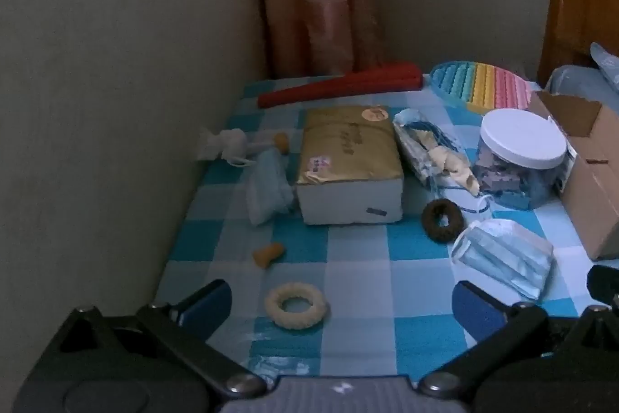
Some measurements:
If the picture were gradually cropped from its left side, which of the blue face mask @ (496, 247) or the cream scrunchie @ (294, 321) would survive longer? The blue face mask
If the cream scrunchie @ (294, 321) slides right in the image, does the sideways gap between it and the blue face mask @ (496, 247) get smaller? Yes
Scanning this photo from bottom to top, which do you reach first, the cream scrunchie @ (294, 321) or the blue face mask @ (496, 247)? The cream scrunchie
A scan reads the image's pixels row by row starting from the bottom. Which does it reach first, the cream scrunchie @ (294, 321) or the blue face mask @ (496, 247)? The cream scrunchie
